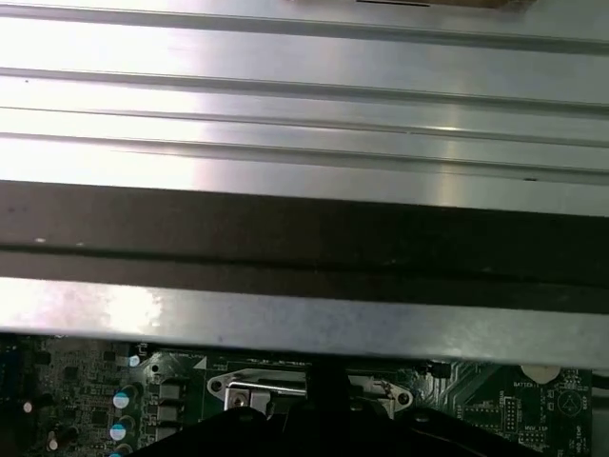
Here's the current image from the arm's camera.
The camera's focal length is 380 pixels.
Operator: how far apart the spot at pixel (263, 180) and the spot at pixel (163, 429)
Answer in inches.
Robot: 5.5 in
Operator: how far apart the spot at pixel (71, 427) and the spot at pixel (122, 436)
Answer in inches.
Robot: 1.2 in
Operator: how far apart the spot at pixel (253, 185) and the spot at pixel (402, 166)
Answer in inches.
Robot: 3.5 in
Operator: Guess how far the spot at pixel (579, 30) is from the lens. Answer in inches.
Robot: 8.9 in
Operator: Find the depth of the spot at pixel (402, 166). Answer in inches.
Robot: 8.9 in
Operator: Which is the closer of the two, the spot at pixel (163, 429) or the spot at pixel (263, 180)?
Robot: the spot at pixel (163, 429)
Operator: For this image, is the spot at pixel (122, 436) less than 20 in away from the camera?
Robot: yes
